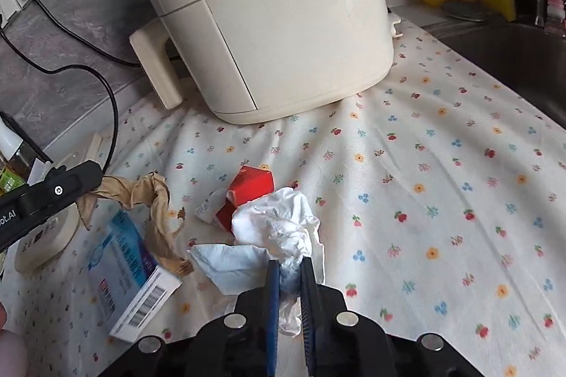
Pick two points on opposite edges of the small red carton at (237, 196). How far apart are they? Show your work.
Real size ≈ 5.2 cm
Edge pixels: (216, 217), (267, 169)
Size in the image = √((267 − 216)² + (217 − 169)²) = 70 px
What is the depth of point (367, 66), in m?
0.22
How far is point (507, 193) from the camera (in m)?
0.14
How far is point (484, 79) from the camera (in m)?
0.21
